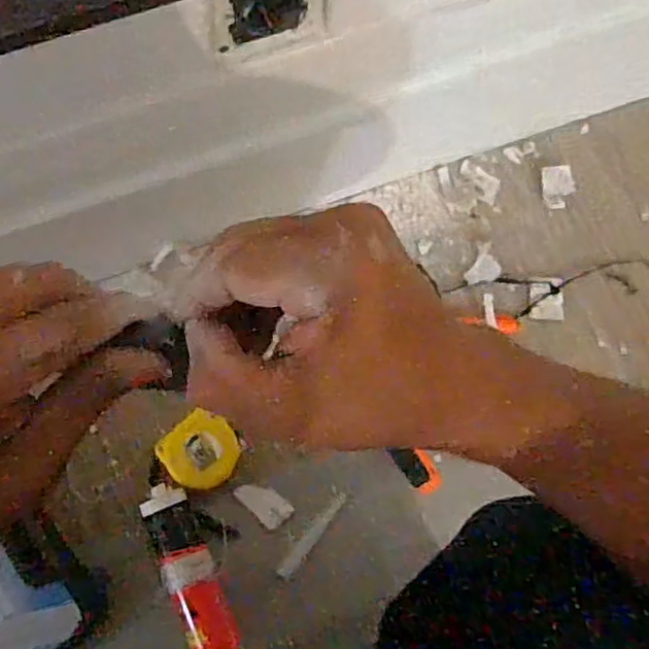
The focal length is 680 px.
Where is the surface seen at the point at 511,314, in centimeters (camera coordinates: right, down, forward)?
(20.2, -1.2, 80.2)

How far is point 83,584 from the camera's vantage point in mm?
622

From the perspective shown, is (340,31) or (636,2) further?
(636,2)

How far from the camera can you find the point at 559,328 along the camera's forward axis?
0.81 meters

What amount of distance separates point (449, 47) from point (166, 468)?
1.618ft

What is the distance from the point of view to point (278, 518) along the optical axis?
70.7 cm

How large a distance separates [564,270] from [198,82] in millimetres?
457

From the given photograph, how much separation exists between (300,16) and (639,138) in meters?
0.55

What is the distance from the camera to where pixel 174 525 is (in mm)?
671

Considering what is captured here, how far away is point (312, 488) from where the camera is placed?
0.72 m

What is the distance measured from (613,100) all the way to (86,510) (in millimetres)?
762

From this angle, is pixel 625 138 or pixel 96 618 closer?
pixel 96 618

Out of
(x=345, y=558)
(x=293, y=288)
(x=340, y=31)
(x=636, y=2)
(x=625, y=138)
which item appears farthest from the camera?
(x=625, y=138)

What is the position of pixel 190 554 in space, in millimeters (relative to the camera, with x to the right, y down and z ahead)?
(-138, 228, 667)

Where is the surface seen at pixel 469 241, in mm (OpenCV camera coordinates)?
(159, -96, 813)

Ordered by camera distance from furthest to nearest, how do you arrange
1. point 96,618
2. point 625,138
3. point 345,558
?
point 625,138 > point 345,558 > point 96,618

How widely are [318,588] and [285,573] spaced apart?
3.6 centimetres

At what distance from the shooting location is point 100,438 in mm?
677

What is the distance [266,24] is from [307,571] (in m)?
0.51

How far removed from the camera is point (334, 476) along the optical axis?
72.3cm

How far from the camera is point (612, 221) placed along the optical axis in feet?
2.73

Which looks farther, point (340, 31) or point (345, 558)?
point (345, 558)

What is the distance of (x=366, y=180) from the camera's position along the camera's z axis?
2.606 feet
